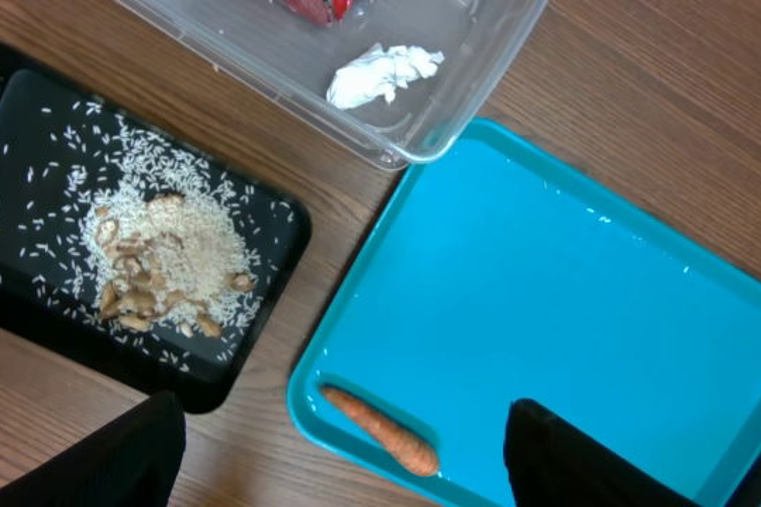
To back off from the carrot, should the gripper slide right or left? left
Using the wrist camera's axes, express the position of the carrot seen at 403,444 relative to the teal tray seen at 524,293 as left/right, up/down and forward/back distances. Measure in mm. left by 105 millimetres, down by 126 millimetres, back by 9 millimetres
